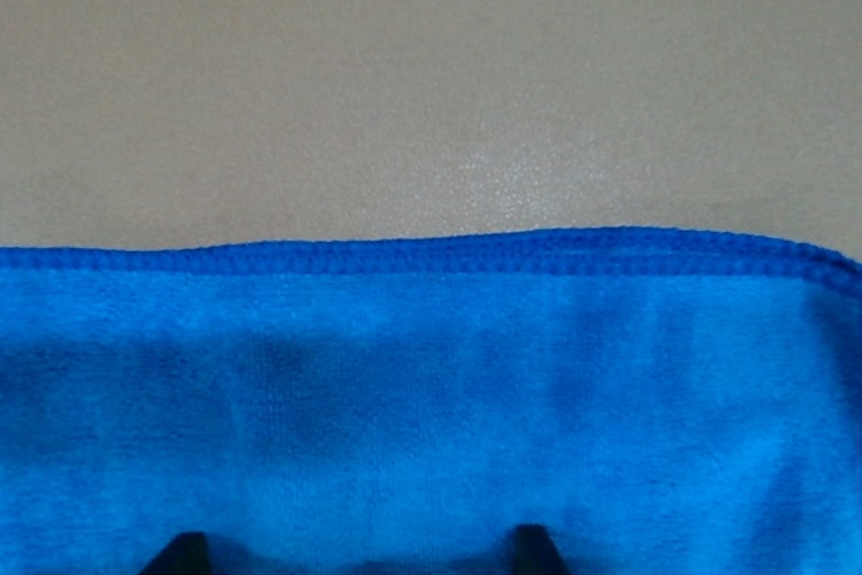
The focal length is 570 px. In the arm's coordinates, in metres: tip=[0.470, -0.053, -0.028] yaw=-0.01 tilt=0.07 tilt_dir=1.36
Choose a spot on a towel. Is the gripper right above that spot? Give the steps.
Towel: at (355, 412)
Going straight down, the gripper lands at: (361, 540)
Error right in the picture ≈ 0.000 m
Error up in the picture ≈ 0.042 m
Picture right, in the arm's axes = (cos(yaw), sin(yaw)) = (cos(-0.01), sin(-0.01)) = (1.000, -0.010)
Picture up, in the arm's axes = (-sin(yaw), cos(yaw)) = (0.010, 1.000)
Move = error right * picture right + error up * picture up = 0.000 * (1.000, -0.010) + 0.042 * (0.010, 1.000) = (0.000, 0.042) m
Target = tip + move = (0.470, -0.053) + (0.000, 0.042) = (0.470, -0.011) m
Distance to move = sqrt(0.000^2 + 0.042^2) = 0.042 m
Lined up (within 0.02 m)? 0.042 >= 0.02, so no
